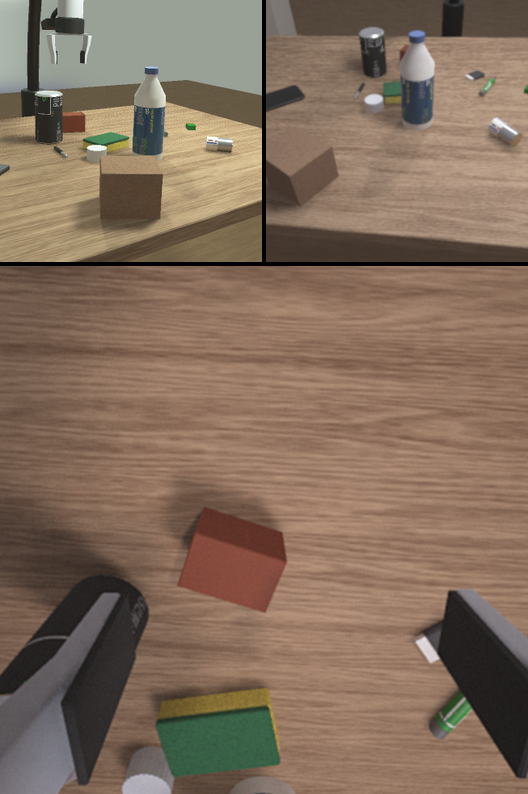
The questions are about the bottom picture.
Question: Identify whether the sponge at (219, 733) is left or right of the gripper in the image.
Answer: left

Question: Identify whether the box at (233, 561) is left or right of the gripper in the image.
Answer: left

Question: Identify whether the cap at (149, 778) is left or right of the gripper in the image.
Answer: left

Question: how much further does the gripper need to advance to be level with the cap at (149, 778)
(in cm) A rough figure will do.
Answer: 15

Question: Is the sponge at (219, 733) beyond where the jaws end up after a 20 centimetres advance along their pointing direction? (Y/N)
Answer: N.

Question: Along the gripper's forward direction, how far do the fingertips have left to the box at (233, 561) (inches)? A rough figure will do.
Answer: 5

